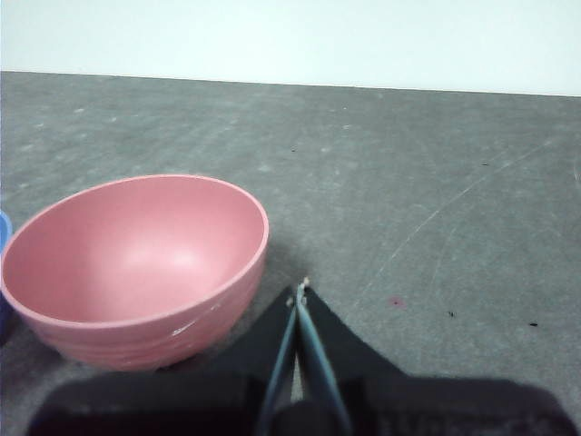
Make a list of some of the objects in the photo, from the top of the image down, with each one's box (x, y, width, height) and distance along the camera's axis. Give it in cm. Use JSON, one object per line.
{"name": "pink bowl", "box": [2, 175, 267, 196], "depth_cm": 31.7}
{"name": "blue bowl", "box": [0, 211, 13, 126], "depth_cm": 26.9}

